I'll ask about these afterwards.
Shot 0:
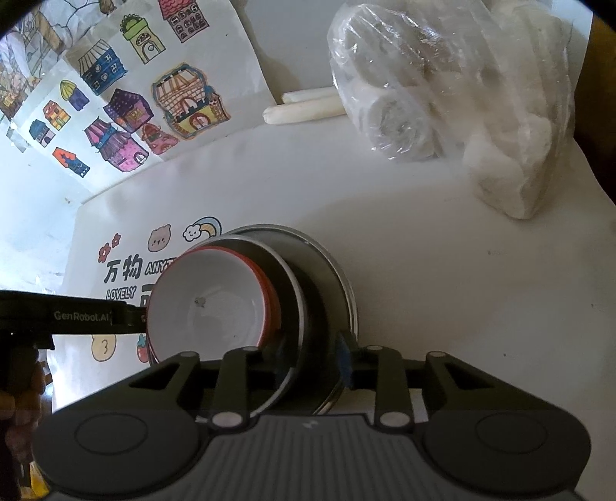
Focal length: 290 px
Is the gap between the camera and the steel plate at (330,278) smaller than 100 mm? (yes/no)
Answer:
No.
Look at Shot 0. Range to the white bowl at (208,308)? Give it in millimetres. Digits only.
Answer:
167
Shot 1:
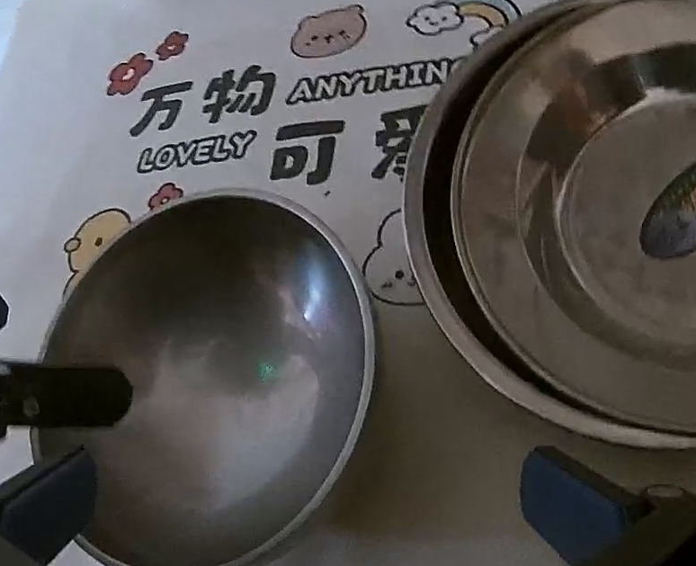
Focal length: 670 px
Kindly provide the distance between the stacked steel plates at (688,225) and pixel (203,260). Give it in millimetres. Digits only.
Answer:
157
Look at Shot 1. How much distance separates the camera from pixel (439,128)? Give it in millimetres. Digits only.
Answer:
224
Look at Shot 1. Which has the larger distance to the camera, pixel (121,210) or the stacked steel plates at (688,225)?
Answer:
pixel (121,210)
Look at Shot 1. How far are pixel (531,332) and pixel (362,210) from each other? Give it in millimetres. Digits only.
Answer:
96
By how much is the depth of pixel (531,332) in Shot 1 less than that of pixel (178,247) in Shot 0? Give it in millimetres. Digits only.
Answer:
100
